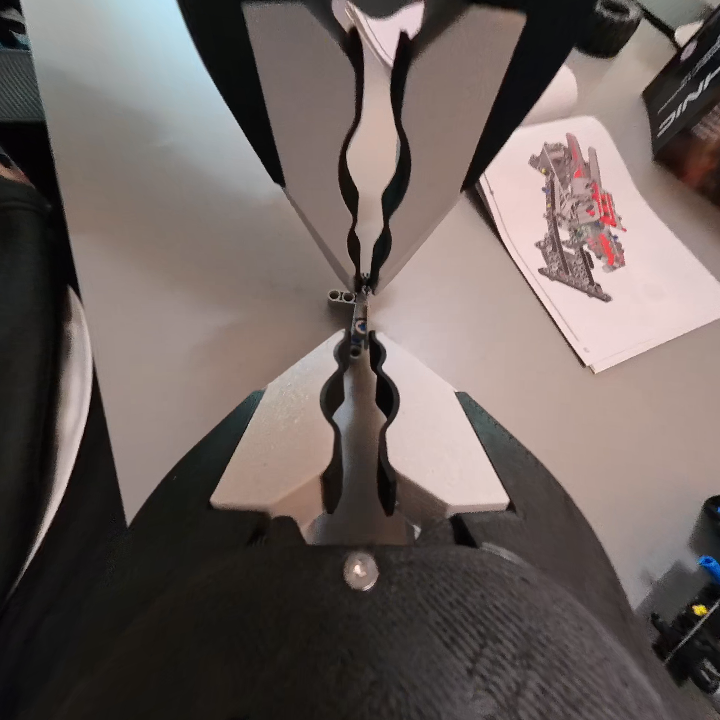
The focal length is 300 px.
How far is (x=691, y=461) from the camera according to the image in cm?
16.1

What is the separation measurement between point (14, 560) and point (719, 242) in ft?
1.590

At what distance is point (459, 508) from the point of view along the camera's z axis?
0.063 m

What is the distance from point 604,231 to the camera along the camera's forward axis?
0.700 ft

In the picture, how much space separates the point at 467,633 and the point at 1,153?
515 mm

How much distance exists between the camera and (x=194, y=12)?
67mm

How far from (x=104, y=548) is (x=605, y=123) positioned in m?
0.477

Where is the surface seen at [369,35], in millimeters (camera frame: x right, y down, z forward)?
(8, -288, 268)

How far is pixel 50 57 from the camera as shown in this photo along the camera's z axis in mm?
224

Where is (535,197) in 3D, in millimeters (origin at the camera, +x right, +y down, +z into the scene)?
(123, -115, 212)

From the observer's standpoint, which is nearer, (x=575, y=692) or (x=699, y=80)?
(x=575, y=692)

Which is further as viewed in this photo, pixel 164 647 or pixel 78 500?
pixel 78 500

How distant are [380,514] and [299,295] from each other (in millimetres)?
123

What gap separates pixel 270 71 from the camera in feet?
0.248

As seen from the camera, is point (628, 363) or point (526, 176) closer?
point (628, 363)

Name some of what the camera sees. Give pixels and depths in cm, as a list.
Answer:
- blue pin (359,326): 14.6 cm
- pale grey tabletop (195,233): 18.3 cm
- black cardboard set box (686,101): 23.1 cm
- small light grey holed connector (341,307): 17.4 cm
- printed red-and-grey model (608,241): 21.1 cm

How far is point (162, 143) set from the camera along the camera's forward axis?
20.6 centimetres

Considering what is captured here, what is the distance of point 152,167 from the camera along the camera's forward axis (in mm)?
198
